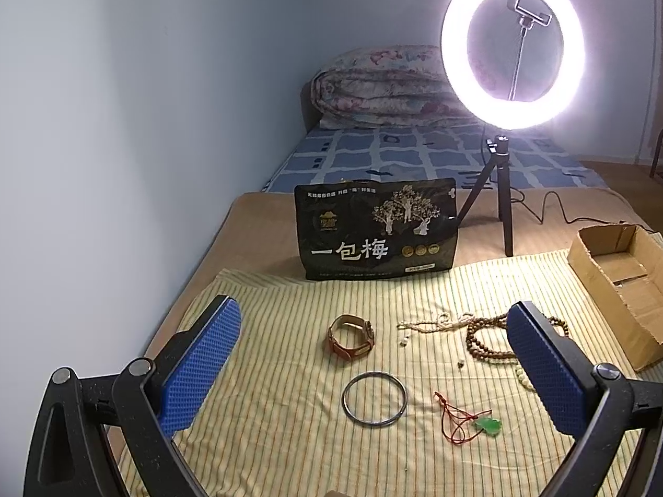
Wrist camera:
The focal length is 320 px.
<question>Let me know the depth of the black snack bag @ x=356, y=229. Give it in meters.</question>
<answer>0.47 meters</answer>
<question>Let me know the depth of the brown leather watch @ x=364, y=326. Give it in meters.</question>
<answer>0.39 meters</answer>
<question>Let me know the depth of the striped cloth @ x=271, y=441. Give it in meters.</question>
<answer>0.26 meters</answer>
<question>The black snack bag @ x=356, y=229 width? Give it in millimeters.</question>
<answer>148 millimeters</answer>
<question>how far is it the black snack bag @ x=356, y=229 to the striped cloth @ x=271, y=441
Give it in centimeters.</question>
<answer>31 centimeters</answer>
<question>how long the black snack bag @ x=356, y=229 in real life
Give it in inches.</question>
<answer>9 inches</answer>
